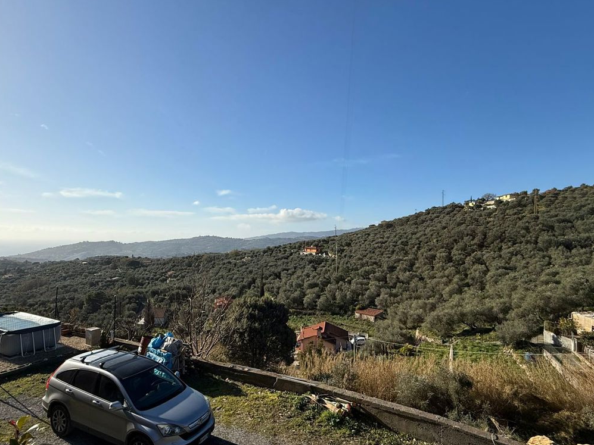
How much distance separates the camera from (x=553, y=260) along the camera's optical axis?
96.9 ft

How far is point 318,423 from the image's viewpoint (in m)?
5.84

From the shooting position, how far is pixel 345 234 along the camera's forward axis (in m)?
71.2

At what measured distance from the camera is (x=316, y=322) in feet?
104

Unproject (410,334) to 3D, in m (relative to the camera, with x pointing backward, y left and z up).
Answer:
(-24.00, -8.23, -8.36)

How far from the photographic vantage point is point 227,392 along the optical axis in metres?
7.26

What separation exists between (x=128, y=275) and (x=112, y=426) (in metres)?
50.8

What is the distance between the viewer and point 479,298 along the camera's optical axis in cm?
2558

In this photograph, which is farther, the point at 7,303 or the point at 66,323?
the point at 7,303

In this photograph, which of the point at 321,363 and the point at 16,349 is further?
the point at 16,349

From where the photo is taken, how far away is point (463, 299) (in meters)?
26.2

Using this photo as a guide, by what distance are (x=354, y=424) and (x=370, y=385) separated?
98 centimetres

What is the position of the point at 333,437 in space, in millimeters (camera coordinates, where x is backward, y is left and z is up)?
(-5447, -611, -3732)

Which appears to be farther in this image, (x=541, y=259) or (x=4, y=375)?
(x=541, y=259)

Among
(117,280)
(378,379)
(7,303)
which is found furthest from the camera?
(117,280)

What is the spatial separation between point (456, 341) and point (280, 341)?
35.7 ft

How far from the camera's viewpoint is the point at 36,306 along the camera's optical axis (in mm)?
34567

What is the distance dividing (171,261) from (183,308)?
5173 centimetres

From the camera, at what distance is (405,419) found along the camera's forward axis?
18.3 feet

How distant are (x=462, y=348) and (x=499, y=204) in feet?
139

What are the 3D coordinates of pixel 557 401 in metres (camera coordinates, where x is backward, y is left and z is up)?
(-5.84, -4.52, -3.17)

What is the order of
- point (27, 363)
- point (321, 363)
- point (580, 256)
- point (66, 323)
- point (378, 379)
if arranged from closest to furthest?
point (378, 379) < point (321, 363) < point (27, 363) < point (66, 323) < point (580, 256)

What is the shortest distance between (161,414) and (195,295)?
725cm
